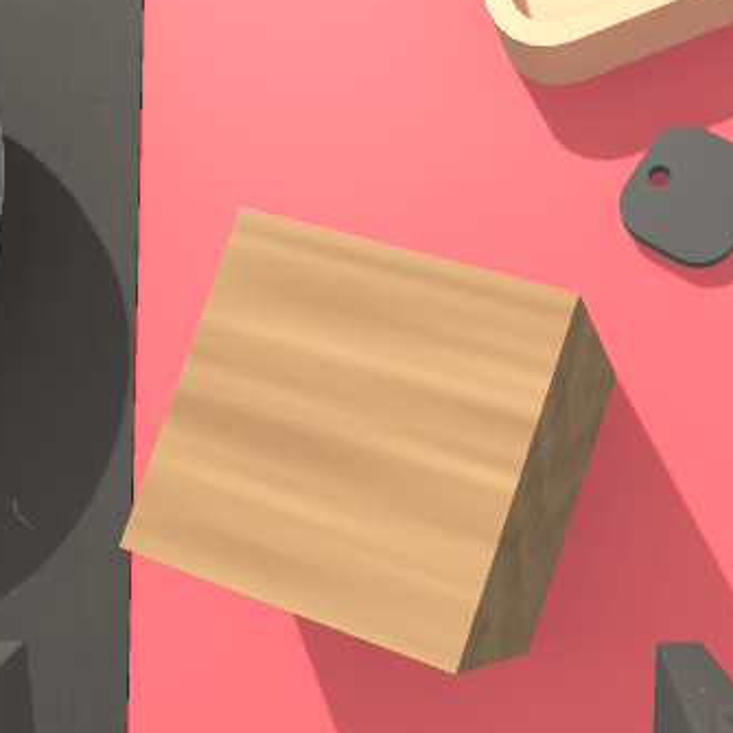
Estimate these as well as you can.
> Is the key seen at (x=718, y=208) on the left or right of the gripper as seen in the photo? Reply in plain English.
Compared with the jaws, the key seen at (x=718, y=208) is off to the right.
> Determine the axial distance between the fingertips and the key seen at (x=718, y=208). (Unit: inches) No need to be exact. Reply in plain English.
Counting only the direction the gripper points, the key seen at (x=718, y=208) is ahead of the jaw tips by 2 inches.
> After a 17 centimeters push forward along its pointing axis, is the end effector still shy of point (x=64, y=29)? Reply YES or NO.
NO.
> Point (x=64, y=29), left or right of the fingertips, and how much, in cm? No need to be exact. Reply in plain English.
The side offset from the fingertips to point (x=64, y=29) works out to 7 centimeters left.
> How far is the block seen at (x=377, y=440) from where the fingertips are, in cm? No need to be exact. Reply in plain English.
The block seen at (x=377, y=440) lies roughly 4 centimeters from the fingertips.
